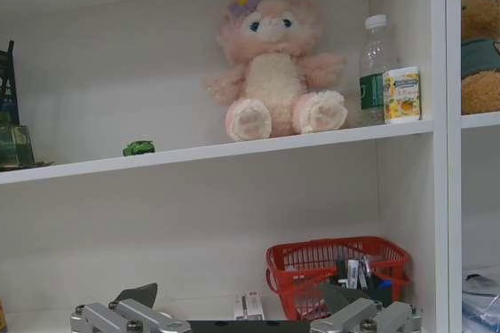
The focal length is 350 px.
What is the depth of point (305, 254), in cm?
77.8
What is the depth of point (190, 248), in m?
0.809
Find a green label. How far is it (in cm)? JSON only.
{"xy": [371, 84], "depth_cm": 58.0}
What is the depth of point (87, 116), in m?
0.775
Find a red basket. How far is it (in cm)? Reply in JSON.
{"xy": [294, 262], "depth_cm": 78.1}
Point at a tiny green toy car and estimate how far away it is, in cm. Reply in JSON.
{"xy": [138, 147], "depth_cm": 58.3}
